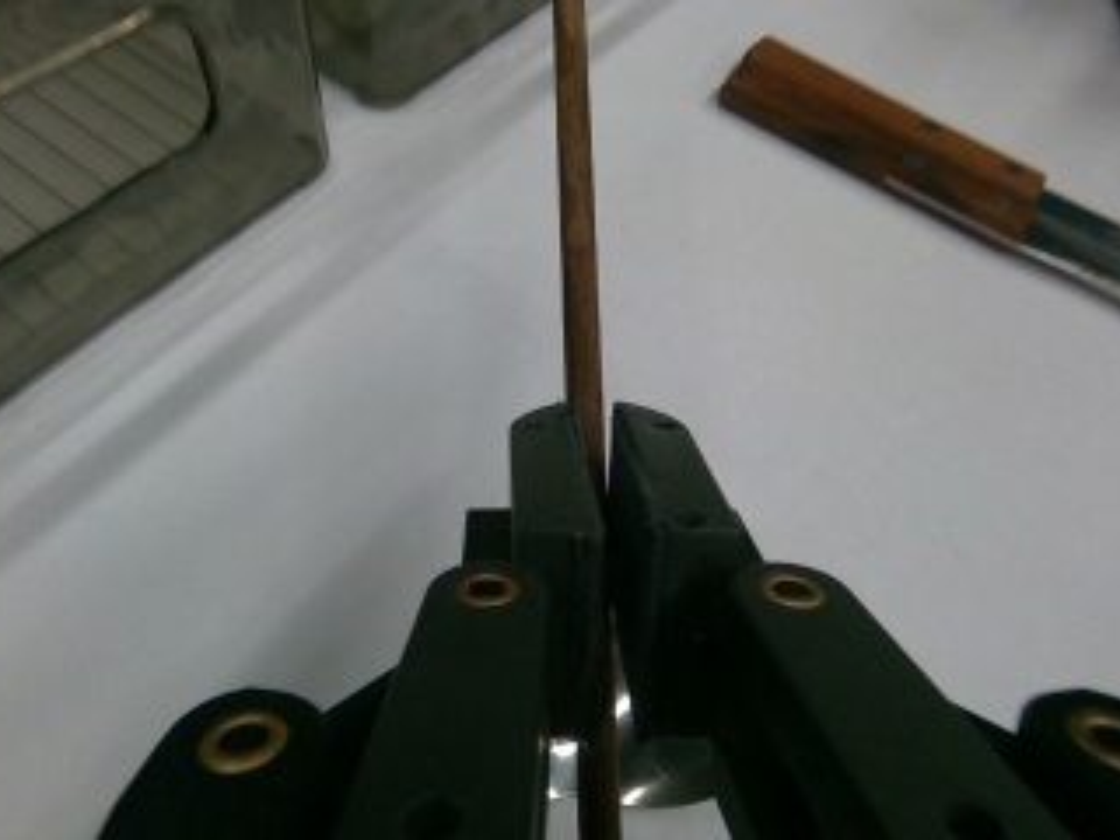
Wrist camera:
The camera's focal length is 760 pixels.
Ranking the thin stick near (579, 236) and the handle near (887, 145) by distance from the camera, which comes out farther? Answer: That would be the handle.
What's your best estimate of how long the handle near (887, 145) is? Answer: Roughly 4 inches.
